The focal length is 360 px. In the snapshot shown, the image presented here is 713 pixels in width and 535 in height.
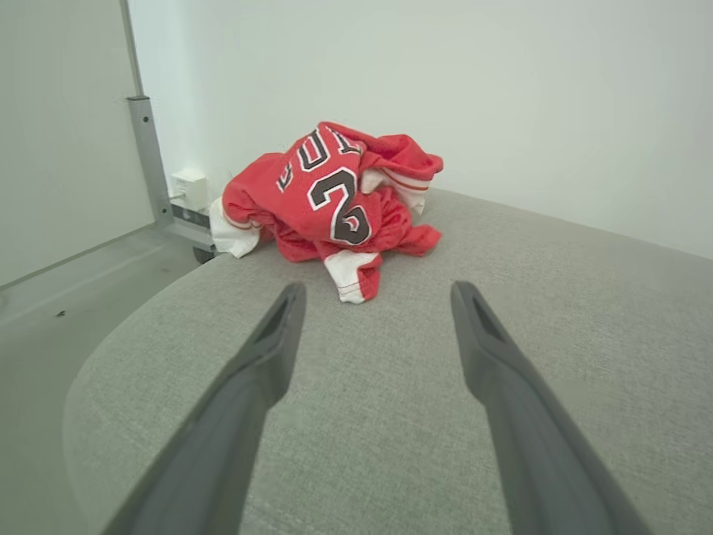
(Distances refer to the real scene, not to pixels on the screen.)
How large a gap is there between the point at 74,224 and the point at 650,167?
1.08m

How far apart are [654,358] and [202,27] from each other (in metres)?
1.00

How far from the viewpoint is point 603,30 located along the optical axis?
1.737 ft

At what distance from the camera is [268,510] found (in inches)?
7.02

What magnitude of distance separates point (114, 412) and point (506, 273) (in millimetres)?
324

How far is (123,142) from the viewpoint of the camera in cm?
79.7

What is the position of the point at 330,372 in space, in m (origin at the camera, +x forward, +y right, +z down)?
(0.239, -0.017, 0.071)

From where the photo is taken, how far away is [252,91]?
0.83m

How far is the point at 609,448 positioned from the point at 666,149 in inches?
22.66

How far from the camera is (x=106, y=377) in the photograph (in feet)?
0.83

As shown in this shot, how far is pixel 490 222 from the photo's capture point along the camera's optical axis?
1.422 ft

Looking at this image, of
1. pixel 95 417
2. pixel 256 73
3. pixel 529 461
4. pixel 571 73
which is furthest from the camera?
pixel 256 73

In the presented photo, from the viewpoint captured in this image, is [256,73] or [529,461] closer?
[529,461]

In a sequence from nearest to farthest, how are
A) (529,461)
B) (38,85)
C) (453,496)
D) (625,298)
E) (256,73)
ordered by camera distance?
1. (529,461)
2. (453,496)
3. (625,298)
4. (38,85)
5. (256,73)

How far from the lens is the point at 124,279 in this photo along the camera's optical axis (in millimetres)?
893

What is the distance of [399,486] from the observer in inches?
7.23

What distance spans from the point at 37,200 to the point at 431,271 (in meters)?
0.77

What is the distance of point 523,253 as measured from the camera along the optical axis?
36.4 cm

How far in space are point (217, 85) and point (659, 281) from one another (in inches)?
36.54

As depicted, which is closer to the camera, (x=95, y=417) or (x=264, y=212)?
(x=95, y=417)

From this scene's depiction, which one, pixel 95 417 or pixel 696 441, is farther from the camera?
pixel 95 417

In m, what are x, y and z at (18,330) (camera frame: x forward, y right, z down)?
(0.723, -0.683, 0.126)

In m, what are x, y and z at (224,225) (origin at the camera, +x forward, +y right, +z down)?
(0.351, -0.125, -0.039)
